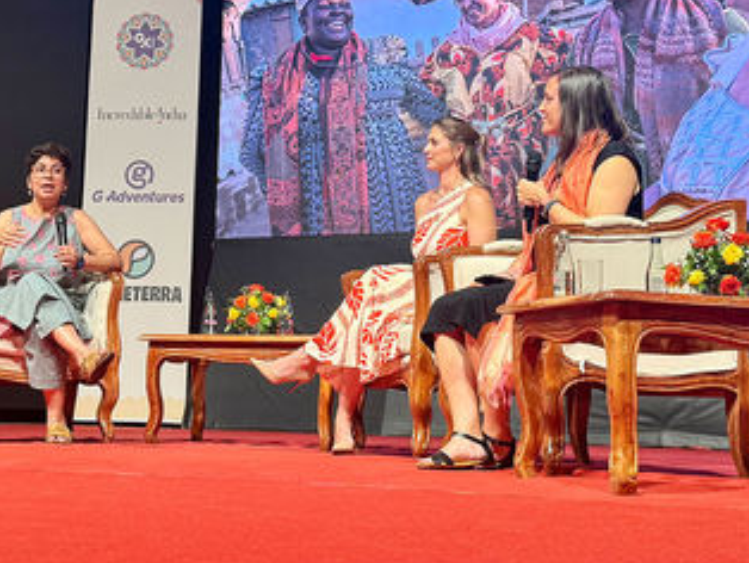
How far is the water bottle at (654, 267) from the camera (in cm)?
372.1
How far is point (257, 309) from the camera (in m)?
6.08
